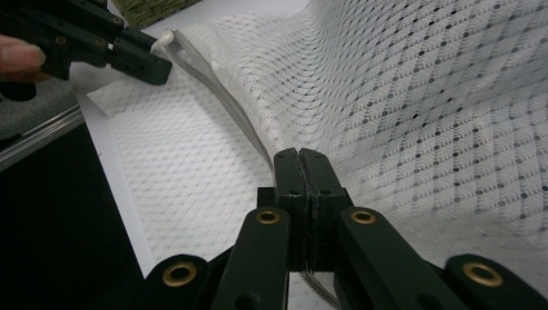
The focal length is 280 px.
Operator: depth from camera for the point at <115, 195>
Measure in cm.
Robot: It's about 18 cm away.
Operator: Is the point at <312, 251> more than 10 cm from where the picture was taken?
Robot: Nope.
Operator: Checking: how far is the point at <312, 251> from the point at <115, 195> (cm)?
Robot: I'd say 15 cm.
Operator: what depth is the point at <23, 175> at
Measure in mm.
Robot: Maybe 327 mm.
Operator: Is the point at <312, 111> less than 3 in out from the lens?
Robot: Nope.
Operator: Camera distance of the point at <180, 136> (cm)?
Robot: That's 20 cm.
